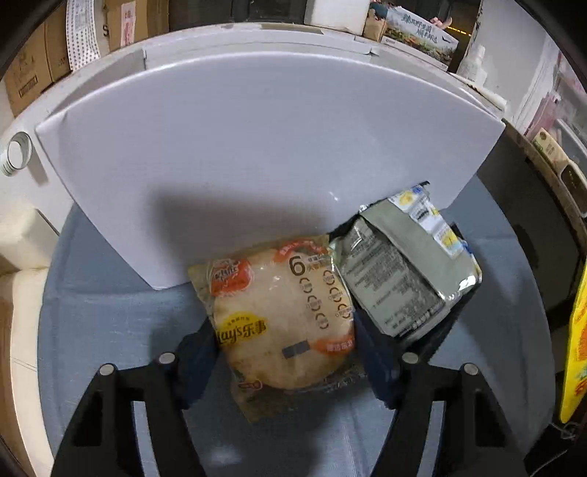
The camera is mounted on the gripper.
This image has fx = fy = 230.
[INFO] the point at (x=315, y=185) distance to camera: 9.8 centimeters
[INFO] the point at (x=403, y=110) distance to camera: 7.2 centimeters
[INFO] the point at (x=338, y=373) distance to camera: 9.7 centimeters
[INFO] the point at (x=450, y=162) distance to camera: 12.1 centimeters
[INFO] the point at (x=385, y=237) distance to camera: 11.5 centimeters
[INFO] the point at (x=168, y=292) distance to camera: 12.6 centimeters
